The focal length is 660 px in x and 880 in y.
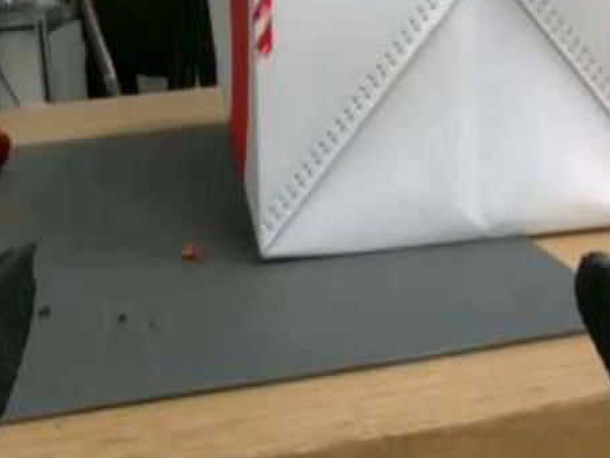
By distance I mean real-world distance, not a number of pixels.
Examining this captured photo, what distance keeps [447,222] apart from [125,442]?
16.7cm

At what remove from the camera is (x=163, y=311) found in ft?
0.832

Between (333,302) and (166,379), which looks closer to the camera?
(166,379)

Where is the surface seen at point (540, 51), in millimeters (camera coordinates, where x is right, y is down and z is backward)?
(99, -56, -287)

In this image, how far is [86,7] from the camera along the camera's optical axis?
98.81 inches

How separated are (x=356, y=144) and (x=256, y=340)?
0.284ft

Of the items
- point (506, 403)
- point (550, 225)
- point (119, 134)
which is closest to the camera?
point (506, 403)

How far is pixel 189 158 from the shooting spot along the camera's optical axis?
0.480 meters

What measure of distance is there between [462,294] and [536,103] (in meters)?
0.079

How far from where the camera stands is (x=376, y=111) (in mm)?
282

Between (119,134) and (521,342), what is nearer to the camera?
(521,342)

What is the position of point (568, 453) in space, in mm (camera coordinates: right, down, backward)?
(76, 49, -197)

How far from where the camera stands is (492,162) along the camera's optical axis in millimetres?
294

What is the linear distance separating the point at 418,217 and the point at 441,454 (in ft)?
0.389

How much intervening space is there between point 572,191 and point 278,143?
0.436ft

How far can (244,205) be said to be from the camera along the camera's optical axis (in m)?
0.363

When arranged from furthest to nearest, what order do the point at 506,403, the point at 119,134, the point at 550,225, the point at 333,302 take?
the point at 119,134 → the point at 550,225 → the point at 333,302 → the point at 506,403

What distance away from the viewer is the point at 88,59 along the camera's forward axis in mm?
2645

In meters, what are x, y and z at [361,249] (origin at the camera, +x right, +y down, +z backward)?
(0.024, 0.007, -0.294)

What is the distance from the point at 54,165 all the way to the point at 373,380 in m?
0.369

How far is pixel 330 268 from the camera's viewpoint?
281mm

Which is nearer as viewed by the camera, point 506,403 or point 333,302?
point 506,403

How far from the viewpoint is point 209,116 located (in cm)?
62.6
